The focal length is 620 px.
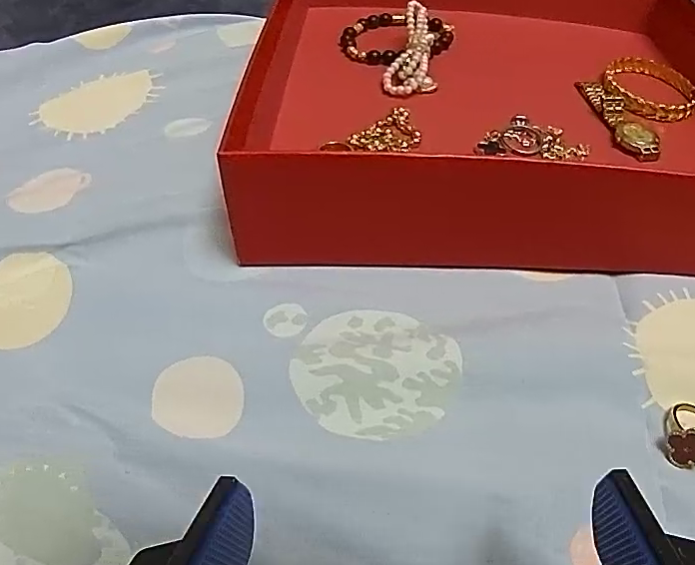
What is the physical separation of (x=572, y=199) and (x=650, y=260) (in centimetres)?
4.7

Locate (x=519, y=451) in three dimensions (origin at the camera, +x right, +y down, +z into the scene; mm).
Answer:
(50, 49, 171)

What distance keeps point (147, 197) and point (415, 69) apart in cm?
14.9

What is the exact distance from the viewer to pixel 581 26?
36.8 centimetres

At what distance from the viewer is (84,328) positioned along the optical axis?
0.201 metres

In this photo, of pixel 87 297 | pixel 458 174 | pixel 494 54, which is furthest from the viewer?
pixel 494 54

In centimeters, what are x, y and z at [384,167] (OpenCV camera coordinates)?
(1.1, -3.5, 18.8)

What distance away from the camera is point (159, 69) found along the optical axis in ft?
1.047

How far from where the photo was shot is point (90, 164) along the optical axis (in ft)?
0.855

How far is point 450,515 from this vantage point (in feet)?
0.519

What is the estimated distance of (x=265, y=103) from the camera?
0.838ft

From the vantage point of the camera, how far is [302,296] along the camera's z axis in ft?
0.691

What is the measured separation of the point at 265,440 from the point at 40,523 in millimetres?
73

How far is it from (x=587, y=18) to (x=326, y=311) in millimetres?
296

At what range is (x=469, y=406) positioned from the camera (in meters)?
0.181

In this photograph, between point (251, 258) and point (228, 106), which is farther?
point (228, 106)

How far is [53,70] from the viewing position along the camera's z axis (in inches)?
12.82

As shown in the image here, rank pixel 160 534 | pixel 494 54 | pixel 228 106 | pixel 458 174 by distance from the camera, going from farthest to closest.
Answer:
1. pixel 494 54
2. pixel 228 106
3. pixel 458 174
4. pixel 160 534

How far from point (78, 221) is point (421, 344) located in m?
0.147

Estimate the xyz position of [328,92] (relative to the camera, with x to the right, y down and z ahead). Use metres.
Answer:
(-0.011, -0.096, 0.303)

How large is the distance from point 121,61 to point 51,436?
0.771ft

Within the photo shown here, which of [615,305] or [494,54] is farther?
[494,54]
